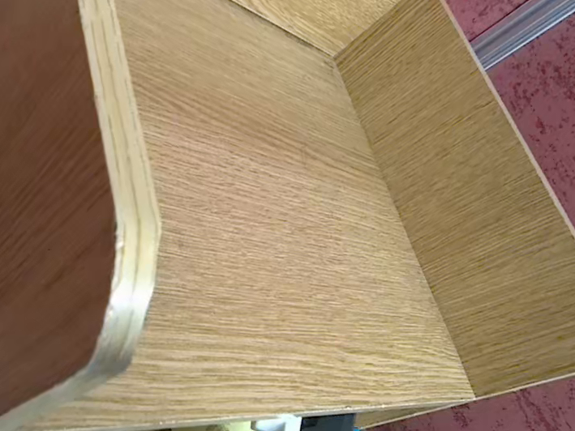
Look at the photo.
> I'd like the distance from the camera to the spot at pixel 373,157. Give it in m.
0.430m
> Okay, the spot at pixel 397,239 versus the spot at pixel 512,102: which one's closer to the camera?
the spot at pixel 397,239
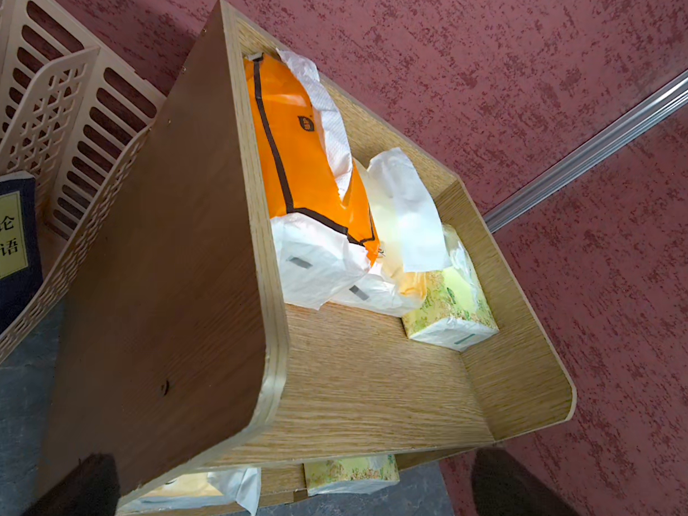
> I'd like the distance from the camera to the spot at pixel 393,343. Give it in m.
0.330m
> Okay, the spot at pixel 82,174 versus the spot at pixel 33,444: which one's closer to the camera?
the spot at pixel 33,444
